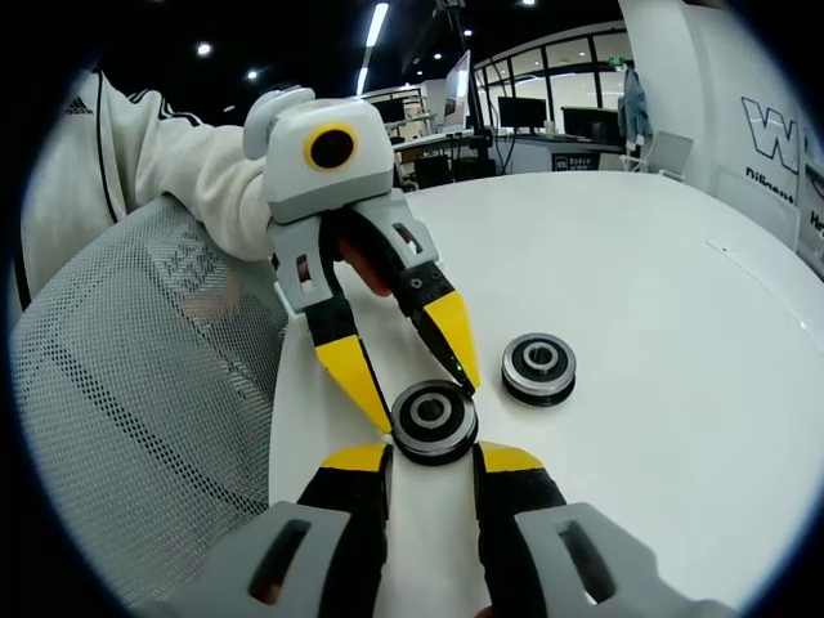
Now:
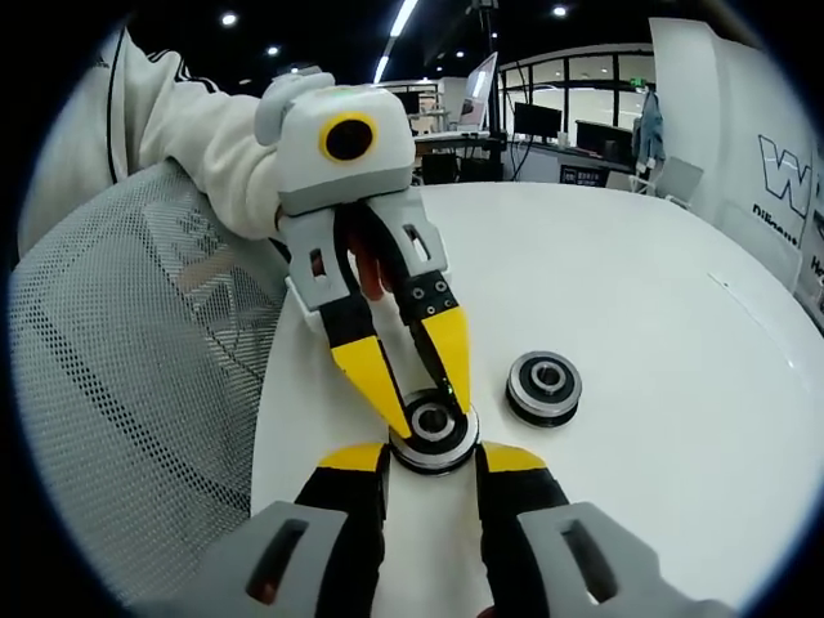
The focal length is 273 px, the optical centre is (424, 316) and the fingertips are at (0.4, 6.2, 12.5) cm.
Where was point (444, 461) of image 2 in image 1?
[445, 446]
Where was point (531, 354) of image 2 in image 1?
[522, 337]
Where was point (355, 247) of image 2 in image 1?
[347, 250]
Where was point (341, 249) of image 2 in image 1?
[326, 254]
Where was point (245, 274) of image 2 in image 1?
[252, 298]
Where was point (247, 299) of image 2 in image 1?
[255, 319]
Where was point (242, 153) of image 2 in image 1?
[231, 179]
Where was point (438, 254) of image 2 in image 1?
[428, 246]
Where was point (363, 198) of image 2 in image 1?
[349, 204]
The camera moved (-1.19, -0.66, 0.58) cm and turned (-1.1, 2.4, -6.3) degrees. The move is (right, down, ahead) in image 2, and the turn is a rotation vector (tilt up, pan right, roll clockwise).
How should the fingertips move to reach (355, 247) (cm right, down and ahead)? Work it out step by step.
Match in image 1: (347, 250)
Lens distortion: too large to triangulate
Depth by eye ≈ 16.9 cm
Right of the camera ≈ -4.4 cm
Down from the camera ≈ -4.4 cm
From the fingertips = (right, down, depth) - fingertips = (-4.4, -4.4, 16.9) - (0.4, 6.2, 12.5) = (-4.8, -10.6, 4.4) cm
Would the fingertips close on that exact spot? no
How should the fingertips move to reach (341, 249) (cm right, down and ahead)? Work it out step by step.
Match in image 1: (326, 254)
Lens distortion: too large to triangulate
Depth by eye ≈ 14.2 cm
Right of the camera ≈ -4.6 cm
Down from the camera ≈ -3.7 cm
From the fingertips = (right, down, depth) - fingertips = (-4.6, -3.7, 14.2) - (0.4, 6.2, 12.5) = (-5.0, -9.9, 1.7) cm
Would the fingertips close on that exact spot? no
